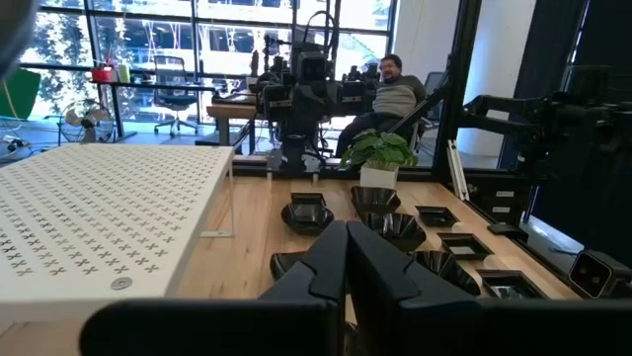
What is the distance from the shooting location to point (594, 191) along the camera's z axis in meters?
2.28

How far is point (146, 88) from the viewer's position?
13.437 feet

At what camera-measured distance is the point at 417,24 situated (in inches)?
159.40

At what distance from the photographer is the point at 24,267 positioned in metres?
0.17

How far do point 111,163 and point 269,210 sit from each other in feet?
0.92

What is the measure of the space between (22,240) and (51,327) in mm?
166

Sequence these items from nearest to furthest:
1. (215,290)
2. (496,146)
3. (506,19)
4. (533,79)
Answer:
1. (215,290)
2. (533,79)
3. (506,19)
4. (496,146)

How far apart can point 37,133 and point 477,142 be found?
17.953ft

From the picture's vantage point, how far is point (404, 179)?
0.79 meters

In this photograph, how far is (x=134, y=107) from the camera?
4228 millimetres

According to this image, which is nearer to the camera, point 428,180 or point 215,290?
point 215,290

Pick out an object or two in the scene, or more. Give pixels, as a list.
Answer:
- seated person [396,94]

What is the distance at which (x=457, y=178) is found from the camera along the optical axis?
720mm

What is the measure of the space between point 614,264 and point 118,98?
4.96 metres

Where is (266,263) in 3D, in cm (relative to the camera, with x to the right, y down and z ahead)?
(-6.9, 10.9, 42.6)

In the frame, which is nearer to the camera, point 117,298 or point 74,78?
point 117,298

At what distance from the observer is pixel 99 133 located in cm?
391.4

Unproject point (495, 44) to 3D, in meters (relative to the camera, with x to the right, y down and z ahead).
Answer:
(2.002, -1.540, 3.585)
